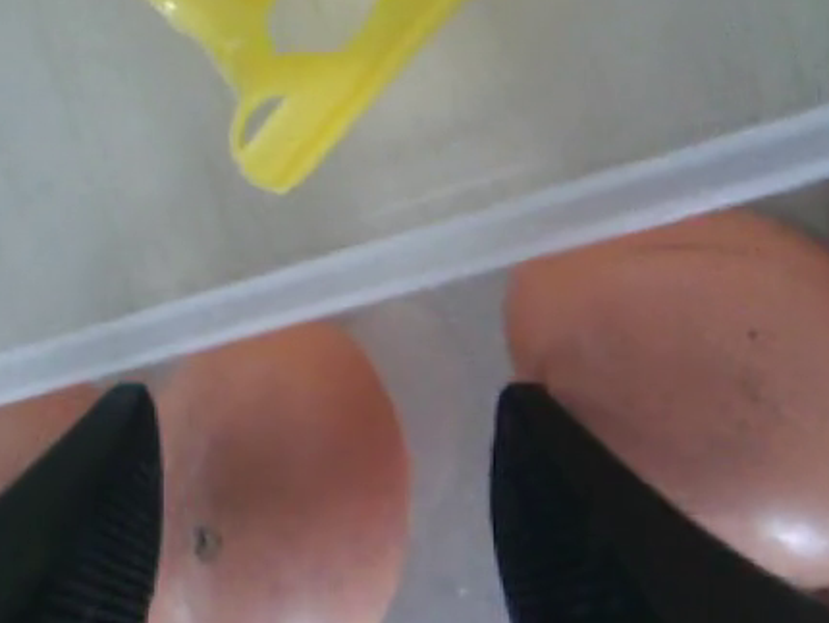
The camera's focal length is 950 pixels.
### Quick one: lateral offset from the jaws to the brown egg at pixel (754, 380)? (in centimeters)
Right: 4.8 cm

